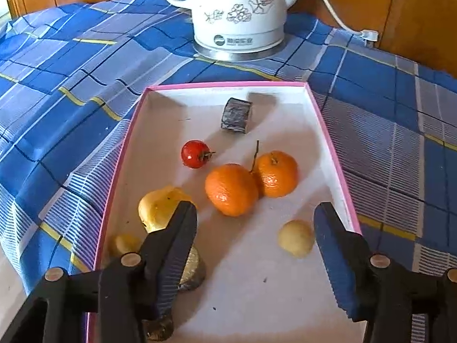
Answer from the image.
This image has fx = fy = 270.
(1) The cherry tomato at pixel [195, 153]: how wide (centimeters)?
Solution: It measures about 2.8 cm.
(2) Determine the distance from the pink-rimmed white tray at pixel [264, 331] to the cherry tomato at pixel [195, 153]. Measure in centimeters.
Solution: ~15.8 cm
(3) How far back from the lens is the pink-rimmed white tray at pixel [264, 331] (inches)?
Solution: The camera is 6.0 in from the pink-rimmed white tray at pixel [264, 331].
